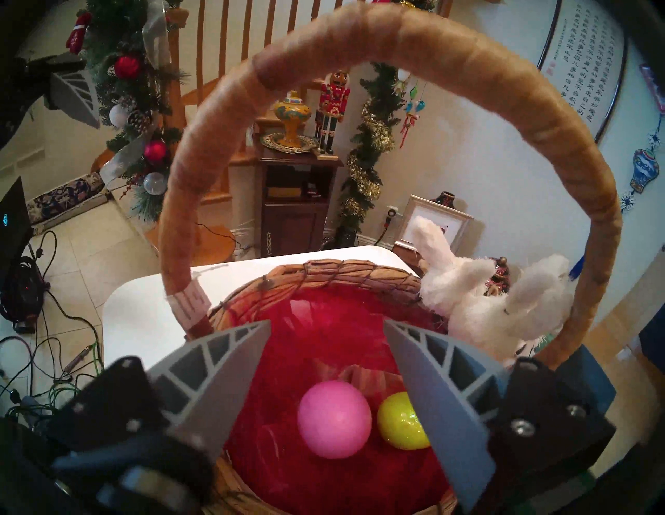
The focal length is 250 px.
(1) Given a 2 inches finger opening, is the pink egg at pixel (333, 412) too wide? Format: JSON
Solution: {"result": false}
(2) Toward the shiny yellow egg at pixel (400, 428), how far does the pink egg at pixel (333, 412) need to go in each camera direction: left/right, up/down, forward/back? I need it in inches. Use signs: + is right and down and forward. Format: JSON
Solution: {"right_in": 1.5, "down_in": 0.9, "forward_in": 0.6}
